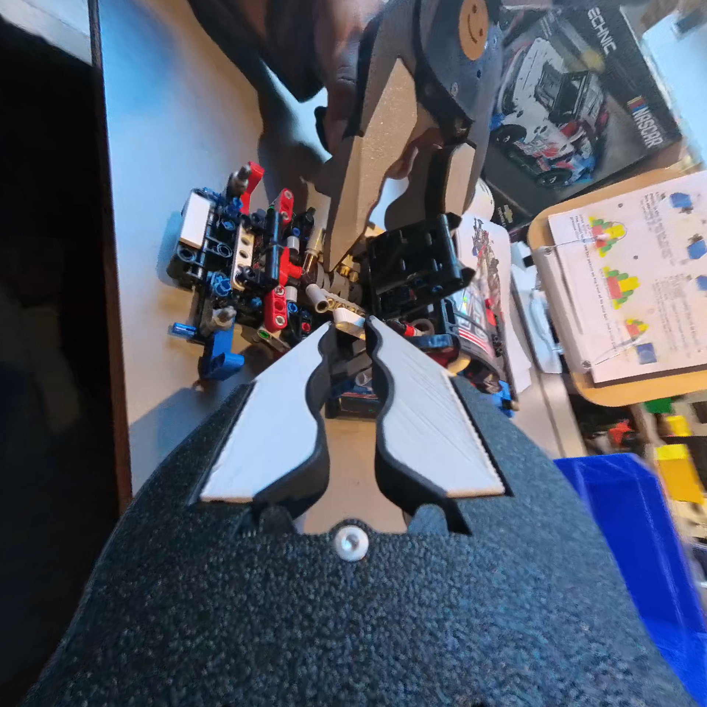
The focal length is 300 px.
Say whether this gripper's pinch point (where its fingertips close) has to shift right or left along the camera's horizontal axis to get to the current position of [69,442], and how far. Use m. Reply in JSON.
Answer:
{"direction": "left", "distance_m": 0.161}

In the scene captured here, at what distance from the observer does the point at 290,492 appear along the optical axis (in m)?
0.066

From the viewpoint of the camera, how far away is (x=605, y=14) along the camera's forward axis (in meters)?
0.506

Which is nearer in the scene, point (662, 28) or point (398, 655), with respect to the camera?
point (398, 655)

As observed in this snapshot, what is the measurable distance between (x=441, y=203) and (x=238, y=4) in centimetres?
17.5

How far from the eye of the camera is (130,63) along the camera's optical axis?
15.4 cm

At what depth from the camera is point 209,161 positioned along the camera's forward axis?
0.171 metres

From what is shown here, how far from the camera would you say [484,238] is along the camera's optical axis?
39.2cm

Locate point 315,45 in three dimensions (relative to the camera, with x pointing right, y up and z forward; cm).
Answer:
(-2.4, 19.2, 18.4)

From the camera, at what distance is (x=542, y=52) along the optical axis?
57.5 centimetres

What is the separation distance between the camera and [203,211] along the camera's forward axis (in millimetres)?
130

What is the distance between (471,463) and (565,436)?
0.607 metres

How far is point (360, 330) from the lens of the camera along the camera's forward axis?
14.9cm

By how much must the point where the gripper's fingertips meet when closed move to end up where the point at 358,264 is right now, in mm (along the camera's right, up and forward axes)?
(3, 40, 28)

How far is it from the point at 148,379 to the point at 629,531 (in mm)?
714

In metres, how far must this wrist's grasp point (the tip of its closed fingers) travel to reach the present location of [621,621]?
0.127

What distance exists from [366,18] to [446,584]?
0.814ft

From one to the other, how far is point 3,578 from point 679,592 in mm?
758

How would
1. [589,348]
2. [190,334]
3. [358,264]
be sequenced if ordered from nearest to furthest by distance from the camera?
[190,334], [358,264], [589,348]

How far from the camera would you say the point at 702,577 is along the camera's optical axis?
1.290 meters

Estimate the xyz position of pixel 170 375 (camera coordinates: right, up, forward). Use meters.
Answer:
(-0.079, -0.009, 0.127)

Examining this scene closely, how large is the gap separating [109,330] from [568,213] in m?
0.626

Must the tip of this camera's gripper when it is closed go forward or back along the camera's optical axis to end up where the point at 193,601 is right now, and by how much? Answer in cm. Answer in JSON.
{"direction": "back", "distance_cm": 10.8}

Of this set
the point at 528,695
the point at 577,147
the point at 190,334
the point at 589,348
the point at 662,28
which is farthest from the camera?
the point at 662,28

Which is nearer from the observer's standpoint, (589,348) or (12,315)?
(12,315)

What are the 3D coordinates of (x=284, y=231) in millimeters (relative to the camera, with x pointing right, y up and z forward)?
(-38, 67, 163)

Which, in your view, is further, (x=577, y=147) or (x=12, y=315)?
(x=577, y=147)
